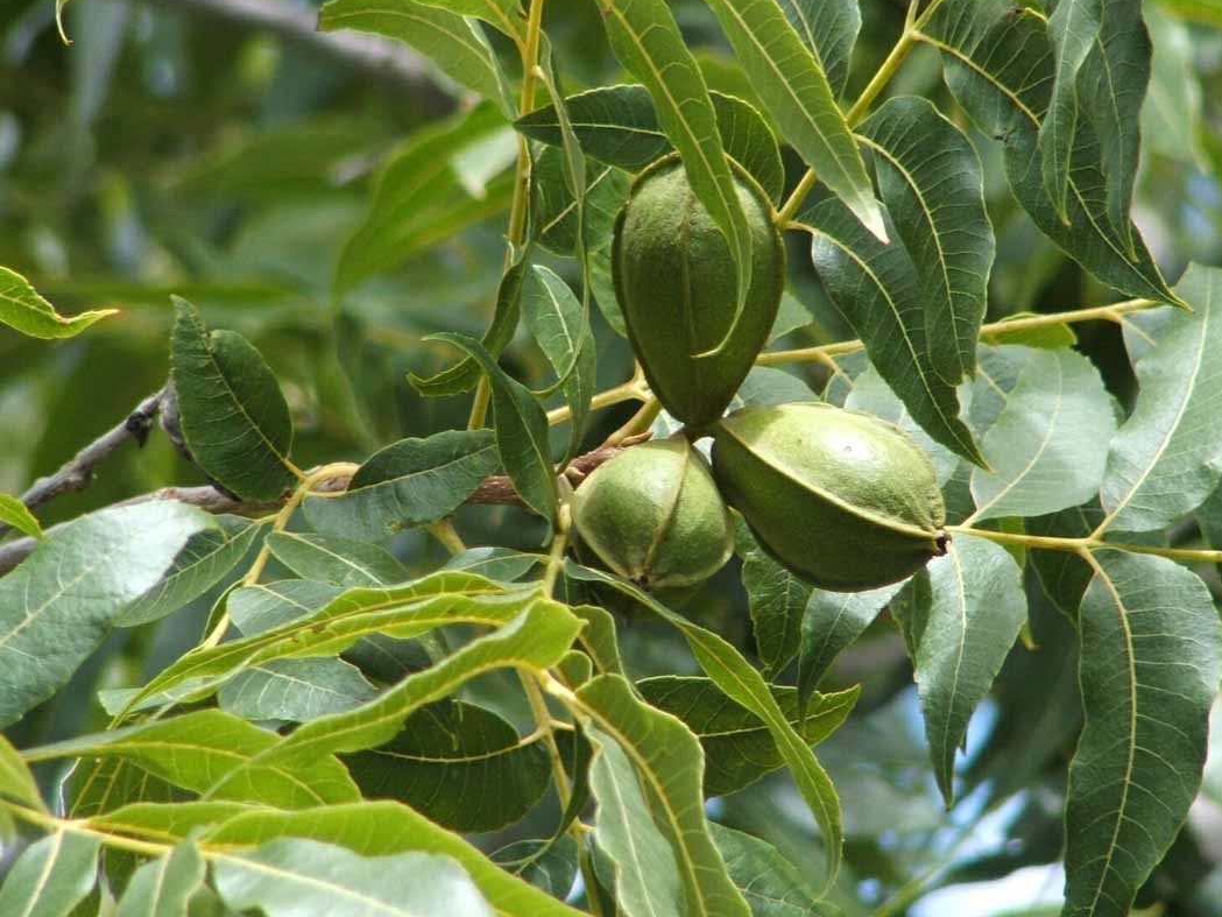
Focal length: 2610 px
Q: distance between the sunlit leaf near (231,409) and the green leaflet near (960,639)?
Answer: ~14.3cm
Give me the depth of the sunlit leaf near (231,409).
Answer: The camera is 48.8cm from the sunlit leaf near (231,409).
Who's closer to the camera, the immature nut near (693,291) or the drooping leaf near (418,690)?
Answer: The drooping leaf is closer to the camera.
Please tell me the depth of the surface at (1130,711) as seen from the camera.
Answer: I'd say 47.9cm.
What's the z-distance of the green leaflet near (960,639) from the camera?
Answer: Roughly 48.2cm from the viewpoint.
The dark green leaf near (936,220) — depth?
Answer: Somewhere near 46.8cm.
